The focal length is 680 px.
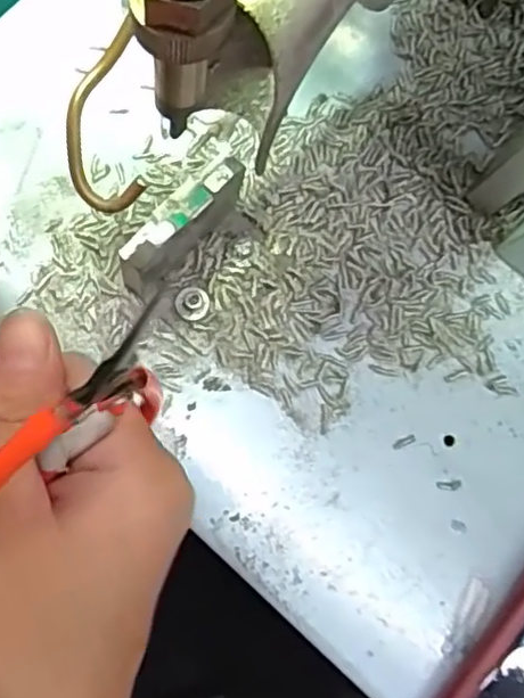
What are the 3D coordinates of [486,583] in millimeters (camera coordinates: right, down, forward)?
(73, 77, 249)

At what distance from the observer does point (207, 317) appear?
9.74 inches

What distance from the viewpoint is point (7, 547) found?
0.525ft

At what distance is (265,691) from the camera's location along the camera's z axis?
43.1 cm

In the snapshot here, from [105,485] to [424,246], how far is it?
0.157 metres

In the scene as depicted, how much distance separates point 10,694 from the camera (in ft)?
0.524

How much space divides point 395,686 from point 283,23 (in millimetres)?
204

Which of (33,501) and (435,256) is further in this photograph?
(435,256)

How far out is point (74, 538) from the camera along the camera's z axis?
16.3cm

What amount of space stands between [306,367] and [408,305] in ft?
0.146

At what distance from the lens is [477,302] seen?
26.6 cm

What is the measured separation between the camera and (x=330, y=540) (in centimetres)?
24.4

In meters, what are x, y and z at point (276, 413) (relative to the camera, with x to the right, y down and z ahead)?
(0.004, 0.022, 0.248)

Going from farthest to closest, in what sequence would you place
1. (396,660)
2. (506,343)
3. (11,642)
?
(506,343) > (396,660) > (11,642)

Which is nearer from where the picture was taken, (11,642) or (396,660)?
(11,642)

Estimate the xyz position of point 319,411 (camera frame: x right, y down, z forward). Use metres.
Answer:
(0.019, 0.022, 0.250)

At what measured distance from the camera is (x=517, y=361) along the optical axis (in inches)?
10.43

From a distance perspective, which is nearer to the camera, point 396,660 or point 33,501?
point 33,501

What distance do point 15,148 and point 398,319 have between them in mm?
159

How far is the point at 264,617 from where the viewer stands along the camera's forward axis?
0.469 metres

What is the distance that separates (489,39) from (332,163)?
85 mm

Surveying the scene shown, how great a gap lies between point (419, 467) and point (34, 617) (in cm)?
14.4

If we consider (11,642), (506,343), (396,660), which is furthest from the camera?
(506,343)
